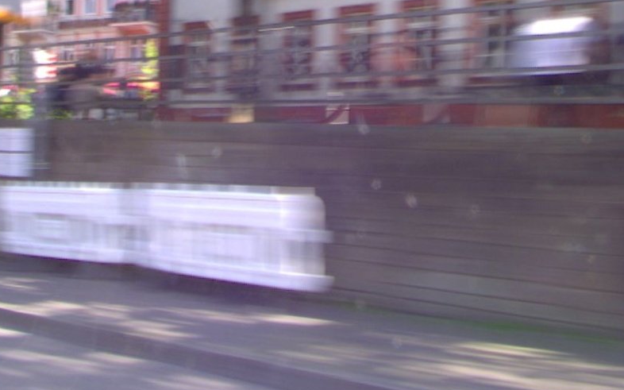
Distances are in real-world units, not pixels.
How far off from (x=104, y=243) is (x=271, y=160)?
2.47 metres

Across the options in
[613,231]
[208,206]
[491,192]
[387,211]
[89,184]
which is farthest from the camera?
[89,184]

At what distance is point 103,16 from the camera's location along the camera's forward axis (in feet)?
167

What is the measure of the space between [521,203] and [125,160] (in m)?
4.98

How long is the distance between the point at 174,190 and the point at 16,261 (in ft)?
9.77

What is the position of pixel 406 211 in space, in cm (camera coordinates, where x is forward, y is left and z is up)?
(702, -84, -14)

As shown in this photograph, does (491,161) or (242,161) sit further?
(242,161)

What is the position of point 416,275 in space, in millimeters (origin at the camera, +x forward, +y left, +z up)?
(6959, -920, -679)

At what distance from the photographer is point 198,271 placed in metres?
7.94

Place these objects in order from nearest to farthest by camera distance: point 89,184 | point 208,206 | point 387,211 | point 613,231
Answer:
point 613,231 → point 387,211 → point 208,206 → point 89,184

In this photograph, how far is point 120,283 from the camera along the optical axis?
8.79 m

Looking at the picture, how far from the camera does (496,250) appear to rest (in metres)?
6.52

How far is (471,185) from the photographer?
21.8ft

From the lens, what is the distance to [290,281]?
23.4ft

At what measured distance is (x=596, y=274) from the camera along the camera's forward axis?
6029mm

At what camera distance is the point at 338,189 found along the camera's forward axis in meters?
7.46

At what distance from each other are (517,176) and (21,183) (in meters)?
6.52

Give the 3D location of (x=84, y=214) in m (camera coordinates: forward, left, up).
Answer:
(9.22, 2.70, -0.23)

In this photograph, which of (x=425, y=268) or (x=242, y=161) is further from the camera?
(x=242, y=161)

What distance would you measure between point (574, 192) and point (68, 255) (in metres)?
6.00

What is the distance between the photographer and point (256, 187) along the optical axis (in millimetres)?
8119

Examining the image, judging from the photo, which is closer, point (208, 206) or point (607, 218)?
point (607, 218)

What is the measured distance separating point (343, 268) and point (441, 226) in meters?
1.09
